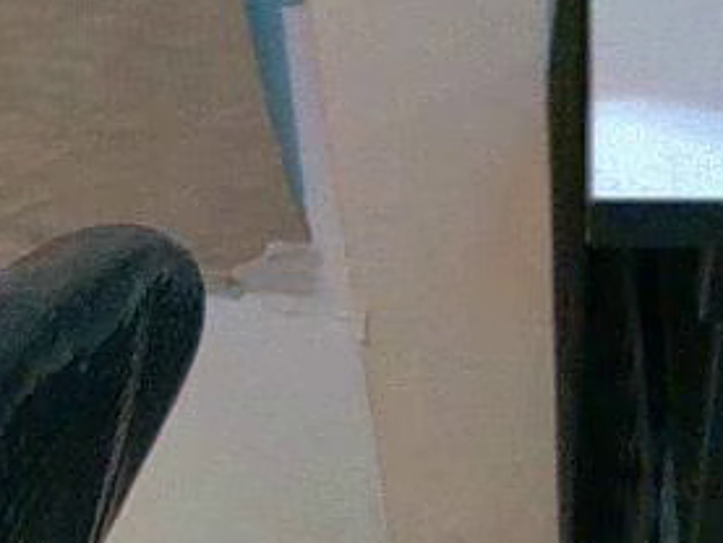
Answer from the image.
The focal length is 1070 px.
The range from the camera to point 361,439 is 55.3 cm.
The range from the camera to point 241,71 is 42.4 cm.
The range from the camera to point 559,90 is 41.7 cm.
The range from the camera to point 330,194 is 45.8 cm.
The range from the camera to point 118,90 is 44.4 cm.
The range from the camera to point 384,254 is 46.6 cm.
